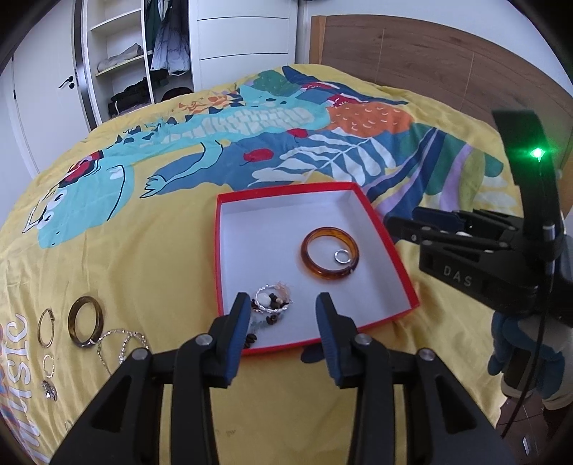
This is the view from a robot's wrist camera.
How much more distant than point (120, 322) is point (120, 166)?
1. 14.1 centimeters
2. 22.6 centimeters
2. 22.6 centimeters
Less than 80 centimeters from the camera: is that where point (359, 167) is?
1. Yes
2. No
1. Yes
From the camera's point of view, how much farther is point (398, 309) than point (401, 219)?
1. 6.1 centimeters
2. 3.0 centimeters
1. 6.1 centimeters
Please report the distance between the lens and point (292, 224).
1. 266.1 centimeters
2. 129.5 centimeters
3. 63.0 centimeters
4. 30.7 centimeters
4. 30.7 centimeters
